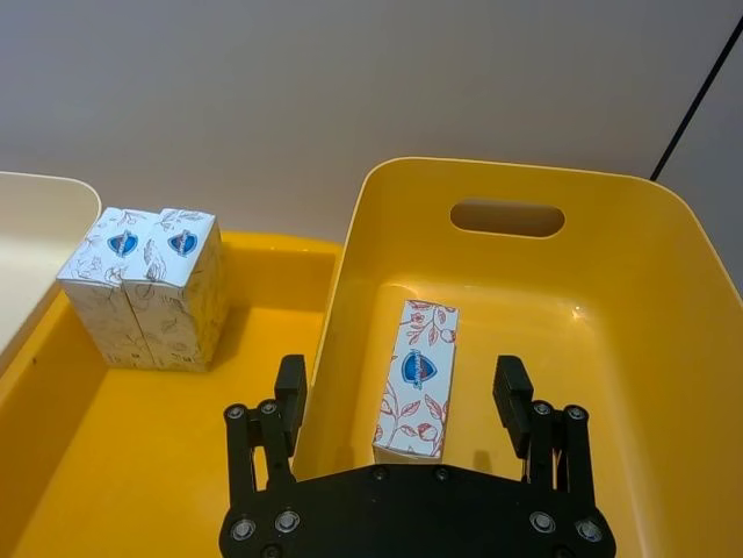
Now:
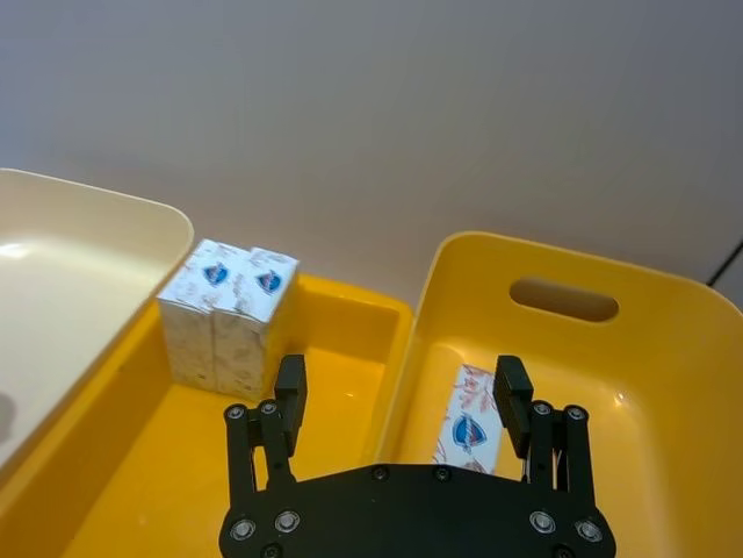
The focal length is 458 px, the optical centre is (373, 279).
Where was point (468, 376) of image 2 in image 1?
[414, 310]
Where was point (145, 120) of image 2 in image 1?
[17, 82]
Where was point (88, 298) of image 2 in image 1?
[4, 293]
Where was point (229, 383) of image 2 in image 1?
[166, 357]
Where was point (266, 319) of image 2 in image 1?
[184, 283]
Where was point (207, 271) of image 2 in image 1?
[112, 241]
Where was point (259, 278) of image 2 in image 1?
[171, 240]
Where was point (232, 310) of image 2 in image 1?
[144, 279]
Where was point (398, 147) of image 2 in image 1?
[304, 73]
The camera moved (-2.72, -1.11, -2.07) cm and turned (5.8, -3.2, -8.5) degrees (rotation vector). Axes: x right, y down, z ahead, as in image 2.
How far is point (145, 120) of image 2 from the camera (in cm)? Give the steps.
In image 1: (17, 82)
Lens distortion: small
Without the rotation = (17, 82) rotated by (-5.8, 3.2, 8.5) degrees = (96, 97)
Parallax in x = 96 - 145 = -49 px
Pixels from centre = 96 - 373 = -277 px
Depth = (focal length * move right - pixels from centre * move ahead) / parallax = (458 * (-2.72) - (-277) * (-2.07)) / (-49) = (-1245.76 - 573.39) / (-49) = -1819.15 / (-49) = 37.1 cm
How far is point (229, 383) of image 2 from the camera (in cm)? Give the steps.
In image 1: (166, 357)
Lens distortion: small
Without the rotation = (166, 357) rotated by (-5.8, 3.2, 8.5) degrees = (180, 373)
Parallax in x = 180 - 229 = -49 px
Pixels from centre = 180 - 373 = -193 px
Depth = (focal length * move right - pixels from centre * move ahead) / parallax = (458 * (-2.72) - (-193) * (-2.07)) / (-49) = (-1245.76 - 399.51) / (-49) = -1645.27 / (-49) = 33.6 cm
